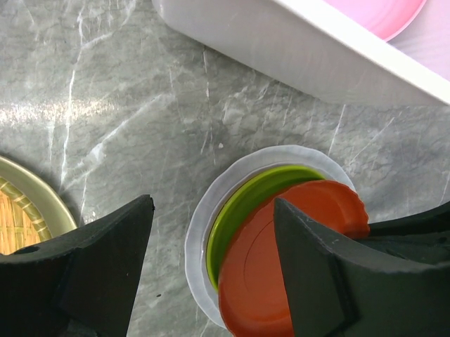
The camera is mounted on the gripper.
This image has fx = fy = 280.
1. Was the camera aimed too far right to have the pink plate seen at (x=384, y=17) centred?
No
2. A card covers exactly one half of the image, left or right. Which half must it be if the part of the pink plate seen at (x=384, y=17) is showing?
Left
